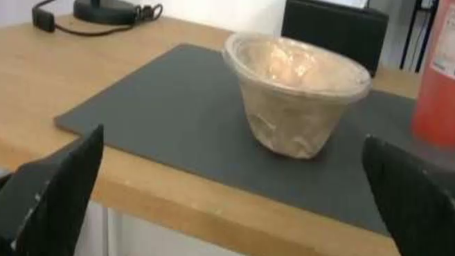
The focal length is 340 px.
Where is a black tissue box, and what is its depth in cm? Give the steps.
Pixel: (350, 31)
Edges: (283, 21), (382, 45)
Size in the image = √((382 - 283)² + (45 - 21)²) = 102 px
Physical size ≈ 19.5 cm
Depth = focal length · physical size / size in the image = 340 · 19.5 / 102 = 65.0 cm
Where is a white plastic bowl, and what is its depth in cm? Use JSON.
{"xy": [307, 102], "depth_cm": 27.2}
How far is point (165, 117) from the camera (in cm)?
38.4
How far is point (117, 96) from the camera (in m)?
0.412
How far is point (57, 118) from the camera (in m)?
0.344
